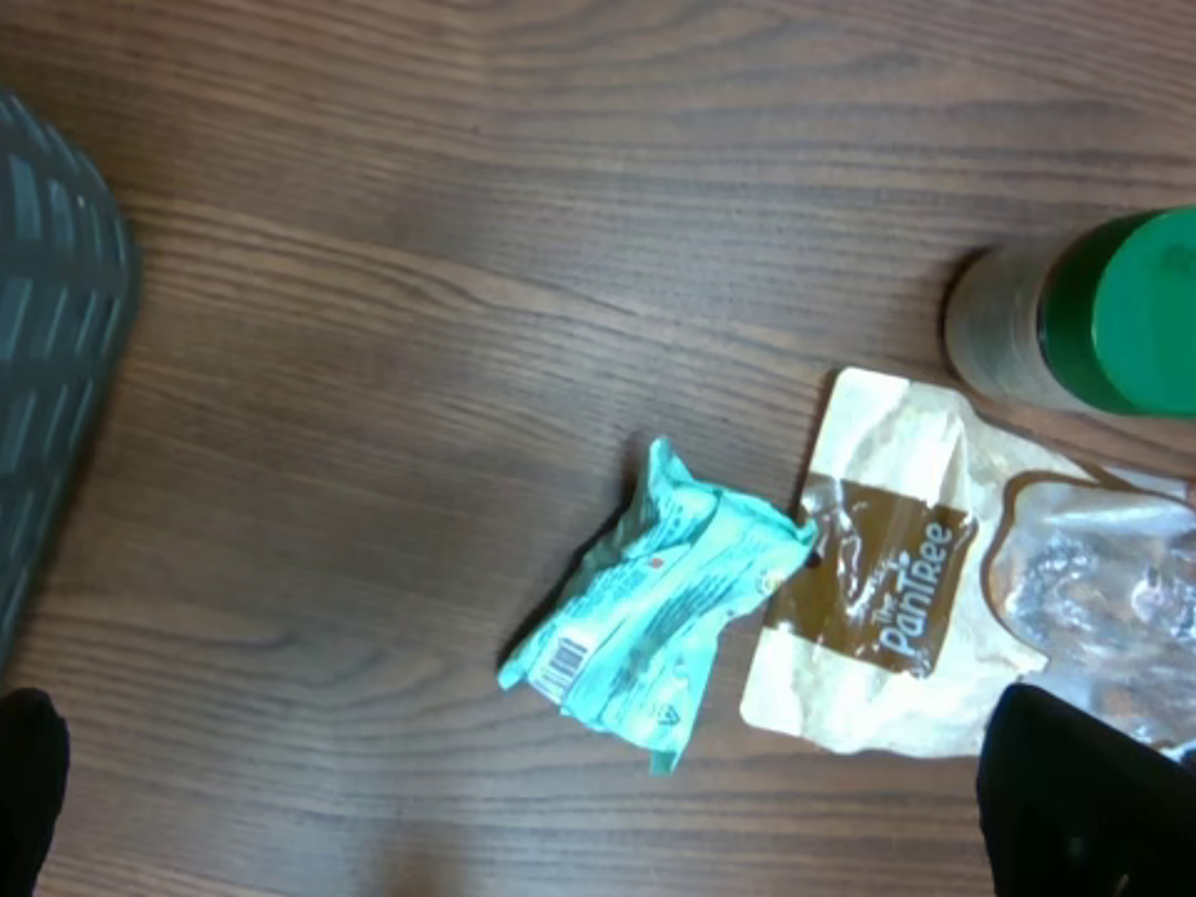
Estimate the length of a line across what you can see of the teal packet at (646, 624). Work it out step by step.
Real size ≈ 11.1 cm
Endpoints: (584, 724), (729, 492)
Size in pixels = √((729 - 584)² + (724 - 492)²) = 274 px
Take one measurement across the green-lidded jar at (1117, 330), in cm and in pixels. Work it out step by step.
Real size ≈ 6.1 cm
Endpoints: (1117, 220), (1117, 412)
Size in pixels = 412 - 220 = 192 px
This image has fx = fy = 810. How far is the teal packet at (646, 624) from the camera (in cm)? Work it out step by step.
Depth = focal length · real size / size in pixels = 810 · 11.1 / 274 = 32.8 cm
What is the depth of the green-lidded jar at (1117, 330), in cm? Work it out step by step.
Depth = focal length · real size / size in pixels = 810 · 6.1 / 192 = 25.7 cm
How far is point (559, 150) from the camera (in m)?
0.320
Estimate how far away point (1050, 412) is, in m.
0.335
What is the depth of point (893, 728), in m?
0.341
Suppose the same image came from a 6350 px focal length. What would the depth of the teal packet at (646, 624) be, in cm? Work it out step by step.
Depth = focal length · real size / size in pixels = 6350 · 11.1 / 274 = 257.2 cm
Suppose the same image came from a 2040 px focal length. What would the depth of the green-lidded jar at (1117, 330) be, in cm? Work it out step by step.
Depth = focal length · real size / size in pixels = 2040 · 6.1 / 192 = 64.8 cm
